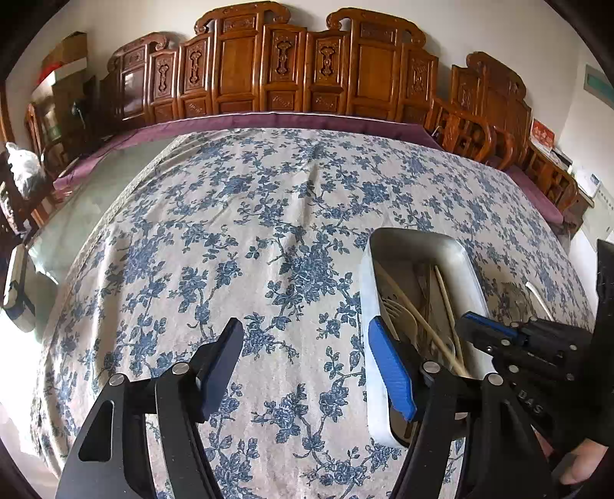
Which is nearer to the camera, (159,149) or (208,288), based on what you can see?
(208,288)

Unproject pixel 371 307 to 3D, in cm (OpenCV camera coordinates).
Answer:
(5.6, 4.0, 19.6)

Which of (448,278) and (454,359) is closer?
(454,359)

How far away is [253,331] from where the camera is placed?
217mm

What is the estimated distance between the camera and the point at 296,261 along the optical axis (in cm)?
27.3

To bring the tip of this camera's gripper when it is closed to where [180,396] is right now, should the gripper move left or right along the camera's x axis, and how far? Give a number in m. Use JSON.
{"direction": "left", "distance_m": 0.040}

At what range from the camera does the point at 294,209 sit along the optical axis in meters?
0.331

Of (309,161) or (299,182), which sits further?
(309,161)

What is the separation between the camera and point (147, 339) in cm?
19.7

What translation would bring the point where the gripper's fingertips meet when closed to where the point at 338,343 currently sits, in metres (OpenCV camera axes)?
(0.030, 0.043, 0.083)

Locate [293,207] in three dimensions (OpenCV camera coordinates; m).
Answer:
(-0.019, -0.079, 0.335)

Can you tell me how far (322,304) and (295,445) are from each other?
0.141 metres

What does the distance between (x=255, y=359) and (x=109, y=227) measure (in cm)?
33.7

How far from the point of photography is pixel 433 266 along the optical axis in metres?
0.272

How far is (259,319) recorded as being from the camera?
22.5cm

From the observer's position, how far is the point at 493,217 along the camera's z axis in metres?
0.374

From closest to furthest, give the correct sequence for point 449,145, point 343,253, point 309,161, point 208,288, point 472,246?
point 208,288 → point 343,253 → point 472,246 → point 309,161 → point 449,145

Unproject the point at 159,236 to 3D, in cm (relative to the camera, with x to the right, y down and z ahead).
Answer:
(-21.0, -3.6, 28.9)

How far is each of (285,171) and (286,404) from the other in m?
0.363

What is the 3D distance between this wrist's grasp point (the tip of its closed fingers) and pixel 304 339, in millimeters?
93

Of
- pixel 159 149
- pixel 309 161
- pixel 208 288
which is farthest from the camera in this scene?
pixel 159 149

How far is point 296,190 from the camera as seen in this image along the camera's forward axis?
362mm

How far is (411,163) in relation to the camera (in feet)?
1.539

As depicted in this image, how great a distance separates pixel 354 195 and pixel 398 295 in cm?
18.9

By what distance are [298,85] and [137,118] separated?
3.310ft

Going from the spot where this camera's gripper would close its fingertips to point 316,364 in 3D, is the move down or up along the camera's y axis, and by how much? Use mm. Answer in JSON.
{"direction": "down", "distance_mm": 59}

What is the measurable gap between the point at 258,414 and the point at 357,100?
128.5 centimetres
